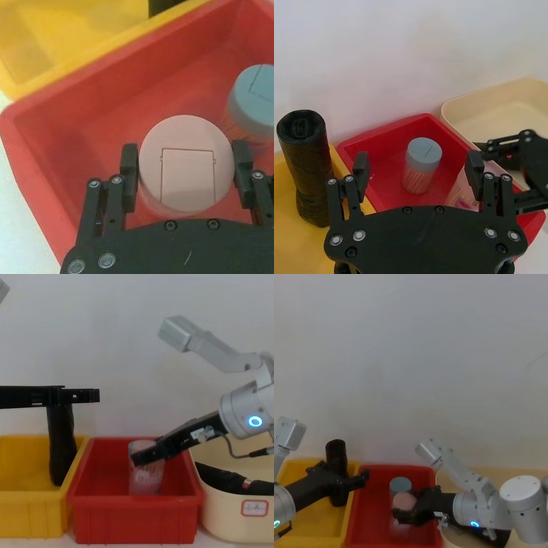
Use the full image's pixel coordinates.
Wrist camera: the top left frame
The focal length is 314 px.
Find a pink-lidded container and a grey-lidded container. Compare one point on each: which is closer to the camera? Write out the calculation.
Pink-lidded container: pixel (184, 172), depth ≈ 15.8 cm
Grey-lidded container: pixel (267, 96), depth ≈ 21.3 cm
Depths: 15.8 < 21.3
Answer: pink-lidded container
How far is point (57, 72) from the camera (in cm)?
22.8
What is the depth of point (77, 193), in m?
0.25
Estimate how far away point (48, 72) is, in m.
0.23
